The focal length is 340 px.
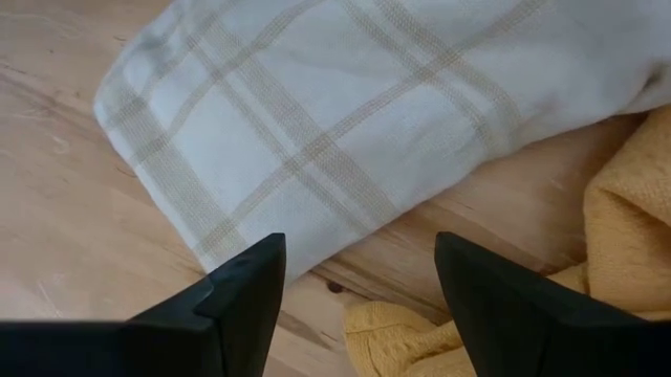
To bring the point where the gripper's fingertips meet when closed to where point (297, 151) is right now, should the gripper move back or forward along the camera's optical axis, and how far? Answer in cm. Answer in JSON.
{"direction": "forward", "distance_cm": 3.6}

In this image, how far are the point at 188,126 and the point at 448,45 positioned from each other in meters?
0.12

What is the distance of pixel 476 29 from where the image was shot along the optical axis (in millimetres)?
127

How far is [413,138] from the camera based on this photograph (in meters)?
0.14

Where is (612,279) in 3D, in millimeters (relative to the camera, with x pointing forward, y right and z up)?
(130, 107, -35)

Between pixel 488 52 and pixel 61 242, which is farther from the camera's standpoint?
pixel 61 242

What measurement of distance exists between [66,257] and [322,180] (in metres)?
0.20

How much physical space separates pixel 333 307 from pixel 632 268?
0.13m

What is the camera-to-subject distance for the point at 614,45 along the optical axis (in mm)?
111

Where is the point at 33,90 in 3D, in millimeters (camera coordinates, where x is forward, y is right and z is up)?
(245, -217, 70)

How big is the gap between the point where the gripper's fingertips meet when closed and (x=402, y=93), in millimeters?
67

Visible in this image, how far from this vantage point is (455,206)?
17.0 centimetres

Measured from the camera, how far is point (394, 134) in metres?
0.14

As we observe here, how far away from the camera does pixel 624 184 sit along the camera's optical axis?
0.12 meters

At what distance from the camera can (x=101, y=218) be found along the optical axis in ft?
0.73

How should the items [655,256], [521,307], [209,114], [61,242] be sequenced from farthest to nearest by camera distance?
[61,242] > [209,114] > [655,256] > [521,307]

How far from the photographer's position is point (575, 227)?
0.16m

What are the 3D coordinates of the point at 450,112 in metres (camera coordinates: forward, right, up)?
(0.134, 0.046, 0.030)

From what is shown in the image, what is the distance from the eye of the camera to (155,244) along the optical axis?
0.21 metres

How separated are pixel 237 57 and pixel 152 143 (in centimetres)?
6.4

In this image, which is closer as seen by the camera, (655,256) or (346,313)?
(655,256)

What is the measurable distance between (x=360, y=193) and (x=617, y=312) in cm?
9.8

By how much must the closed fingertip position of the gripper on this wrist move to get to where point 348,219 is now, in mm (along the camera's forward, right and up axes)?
(46, -3, 4)

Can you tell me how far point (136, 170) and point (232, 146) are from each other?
0.06 metres

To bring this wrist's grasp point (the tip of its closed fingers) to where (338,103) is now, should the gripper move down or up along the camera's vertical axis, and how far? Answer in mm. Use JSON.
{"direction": "up", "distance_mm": 54}

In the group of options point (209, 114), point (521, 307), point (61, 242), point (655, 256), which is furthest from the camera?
point (61, 242)
